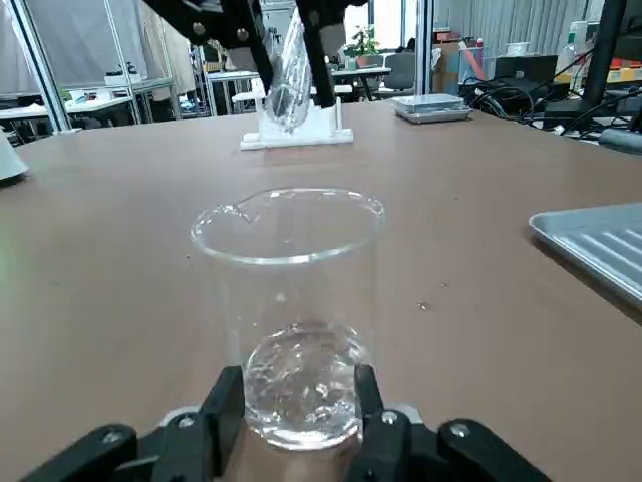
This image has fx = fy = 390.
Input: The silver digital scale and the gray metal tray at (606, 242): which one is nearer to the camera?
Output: the gray metal tray
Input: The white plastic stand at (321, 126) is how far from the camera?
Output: 0.754 meters
